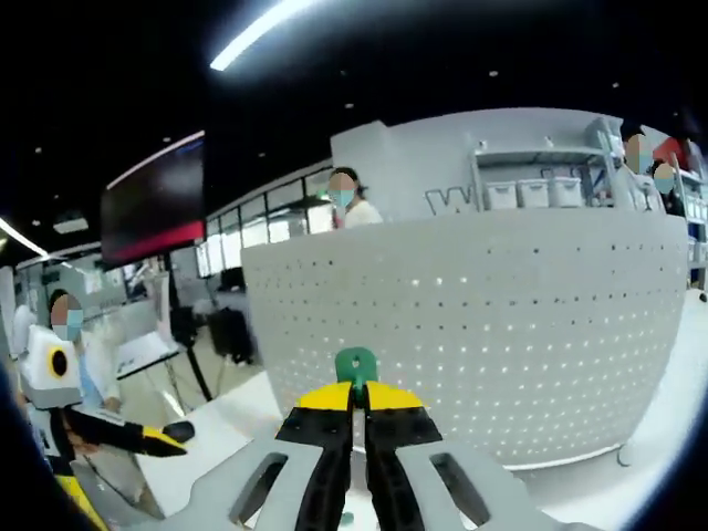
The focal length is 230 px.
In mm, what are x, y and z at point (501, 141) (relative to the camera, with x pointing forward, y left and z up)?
(1988, -1632, 1511)

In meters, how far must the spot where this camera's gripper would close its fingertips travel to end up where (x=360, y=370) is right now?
0.011

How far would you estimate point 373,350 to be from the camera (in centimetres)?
28.1

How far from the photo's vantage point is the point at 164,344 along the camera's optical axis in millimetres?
585

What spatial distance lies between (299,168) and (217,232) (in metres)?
2.970

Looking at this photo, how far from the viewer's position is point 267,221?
14.893 ft

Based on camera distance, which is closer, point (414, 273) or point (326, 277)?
point (414, 273)

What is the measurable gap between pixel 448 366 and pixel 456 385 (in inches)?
1.14

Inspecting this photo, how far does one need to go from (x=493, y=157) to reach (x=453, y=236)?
216.7 centimetres

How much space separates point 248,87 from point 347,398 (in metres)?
2.619

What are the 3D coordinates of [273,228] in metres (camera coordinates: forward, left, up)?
(4.482, 1.713, 0.914)

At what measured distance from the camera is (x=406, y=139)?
8.364ft

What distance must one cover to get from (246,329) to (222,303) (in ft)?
1.750

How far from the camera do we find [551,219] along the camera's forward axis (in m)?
0.164

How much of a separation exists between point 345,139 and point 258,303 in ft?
9.794

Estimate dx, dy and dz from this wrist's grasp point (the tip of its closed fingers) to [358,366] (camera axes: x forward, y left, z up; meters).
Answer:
(0.004, 0.011, 0.000)

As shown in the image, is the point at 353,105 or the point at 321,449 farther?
the point at 353,105

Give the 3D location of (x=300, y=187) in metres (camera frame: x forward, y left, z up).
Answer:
(4.062, 1.077, 1.598)

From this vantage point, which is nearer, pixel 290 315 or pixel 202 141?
pixel 290 315

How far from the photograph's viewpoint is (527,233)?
0.588 feet

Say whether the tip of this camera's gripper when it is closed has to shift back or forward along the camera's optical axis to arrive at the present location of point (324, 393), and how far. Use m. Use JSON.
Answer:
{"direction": "back", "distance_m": 0.037}

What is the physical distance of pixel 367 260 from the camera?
263mm

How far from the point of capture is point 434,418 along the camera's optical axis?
0.841 feet

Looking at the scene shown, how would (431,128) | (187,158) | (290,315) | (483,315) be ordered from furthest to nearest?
(431,128) > (187,158) > (290,315) > (483,315)

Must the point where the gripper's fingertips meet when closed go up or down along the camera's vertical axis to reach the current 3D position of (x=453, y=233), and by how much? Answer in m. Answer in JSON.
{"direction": "up", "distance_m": 0.094}

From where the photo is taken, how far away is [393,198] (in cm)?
270.4

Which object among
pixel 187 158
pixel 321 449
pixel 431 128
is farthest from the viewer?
pixel 431 128
